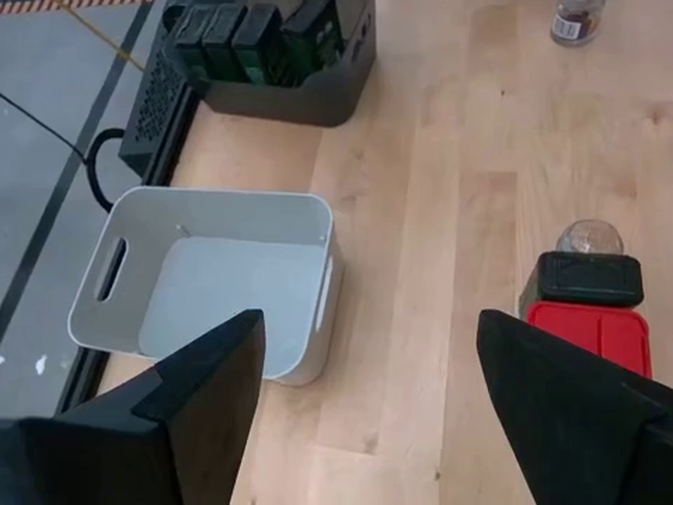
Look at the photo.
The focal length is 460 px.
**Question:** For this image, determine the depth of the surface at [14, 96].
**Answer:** About 206.8 cm

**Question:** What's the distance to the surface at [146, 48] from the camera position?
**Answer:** About 201.5 cm

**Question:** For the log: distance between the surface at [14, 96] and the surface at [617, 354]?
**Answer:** About 257.6 cm

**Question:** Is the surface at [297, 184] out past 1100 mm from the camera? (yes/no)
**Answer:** No

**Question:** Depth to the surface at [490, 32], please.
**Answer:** About 47.9 cm

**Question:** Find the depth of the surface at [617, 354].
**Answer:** About 25.4 cm

